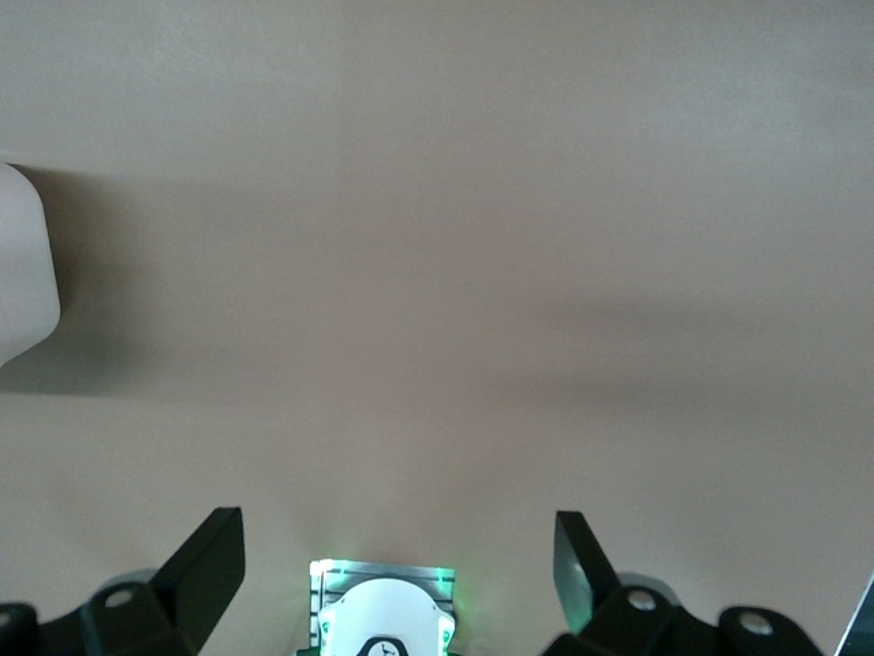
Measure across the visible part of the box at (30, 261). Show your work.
Physical size ≈ 16.5 cm
Edges: (30, 182), (30, 347)
Size in the image = 347 - 182 = 165 px
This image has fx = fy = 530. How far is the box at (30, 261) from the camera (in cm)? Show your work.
Distance = focal length × physical size / size in the image = 530 × 16.5 / 165 = 53.0 cm
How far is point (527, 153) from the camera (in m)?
0.55
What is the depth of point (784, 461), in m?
0.67
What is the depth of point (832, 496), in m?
0.68
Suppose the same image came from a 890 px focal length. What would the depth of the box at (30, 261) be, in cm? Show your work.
Distance = focal length × physical size / size in the image = 890 × 16.5 / 165 = 89.0 cm
